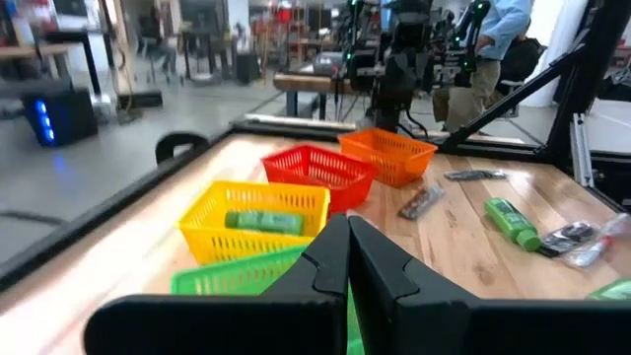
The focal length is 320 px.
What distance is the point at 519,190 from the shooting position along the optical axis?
2.177 ft

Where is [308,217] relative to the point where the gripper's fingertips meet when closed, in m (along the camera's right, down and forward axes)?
(-0.024, 0.037, 0.377)

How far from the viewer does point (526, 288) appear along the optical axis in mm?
393

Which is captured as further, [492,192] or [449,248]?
[492,192]

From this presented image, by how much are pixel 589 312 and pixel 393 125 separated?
0.753 metres

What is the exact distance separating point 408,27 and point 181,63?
4.691 m

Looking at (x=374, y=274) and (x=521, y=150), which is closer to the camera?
(x=374, y=274)

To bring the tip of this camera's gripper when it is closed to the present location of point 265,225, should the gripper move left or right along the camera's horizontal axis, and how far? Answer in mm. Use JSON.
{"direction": "left", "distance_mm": 83}

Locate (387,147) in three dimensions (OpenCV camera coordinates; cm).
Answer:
(17.1, -8.1, 77.4)

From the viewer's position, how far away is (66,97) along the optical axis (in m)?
2.991

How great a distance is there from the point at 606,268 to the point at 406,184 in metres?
0.335

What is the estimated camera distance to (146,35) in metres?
4.294

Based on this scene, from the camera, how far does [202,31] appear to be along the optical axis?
4377 millimetres

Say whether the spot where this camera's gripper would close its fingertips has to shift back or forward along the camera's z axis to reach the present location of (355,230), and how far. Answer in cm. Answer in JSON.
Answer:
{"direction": "back", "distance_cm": 1.9}

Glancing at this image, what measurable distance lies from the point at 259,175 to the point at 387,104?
33.1cm

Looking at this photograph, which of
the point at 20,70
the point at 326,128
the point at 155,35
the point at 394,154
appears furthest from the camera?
the point at 155,35

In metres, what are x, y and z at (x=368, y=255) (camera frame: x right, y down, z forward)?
(0.012, 0.018, 0.075)

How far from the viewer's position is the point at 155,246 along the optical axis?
44.9 centimetres

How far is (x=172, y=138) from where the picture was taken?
75.5 cm

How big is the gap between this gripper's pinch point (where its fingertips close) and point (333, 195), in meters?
0.396

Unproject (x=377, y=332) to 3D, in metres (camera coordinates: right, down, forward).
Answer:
(0.013, 0.033, 0.070)

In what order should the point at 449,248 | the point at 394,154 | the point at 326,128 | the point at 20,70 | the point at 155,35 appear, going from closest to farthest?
the point at 449,248 → the point at 394,154 → the point at 326,128 → the point at 20,70 → the point at 155,35

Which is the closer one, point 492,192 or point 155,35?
point 492,192

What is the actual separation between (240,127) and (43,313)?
708 millimetres

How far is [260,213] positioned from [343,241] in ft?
1.327

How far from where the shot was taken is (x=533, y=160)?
824 mm

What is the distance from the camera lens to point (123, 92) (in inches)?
153.33
